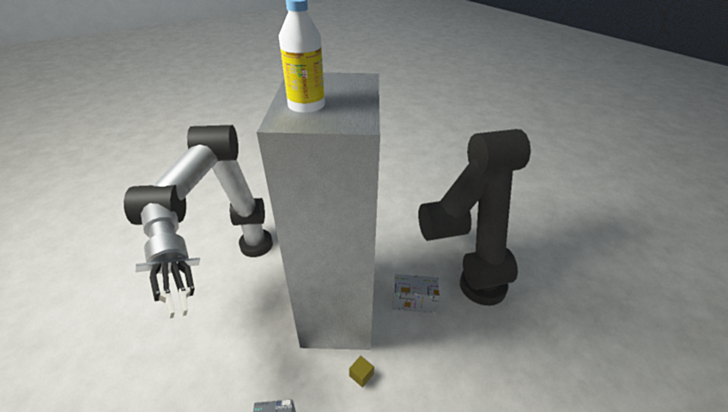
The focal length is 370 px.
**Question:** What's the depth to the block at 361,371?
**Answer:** Roughly 87.0 centimeters.

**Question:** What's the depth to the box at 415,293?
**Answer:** Roughly 99.6 centimeters.

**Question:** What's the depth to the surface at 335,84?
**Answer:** Roughly 68.7 centimeters.

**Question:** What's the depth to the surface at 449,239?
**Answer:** Roughly 126.6 centimeters.

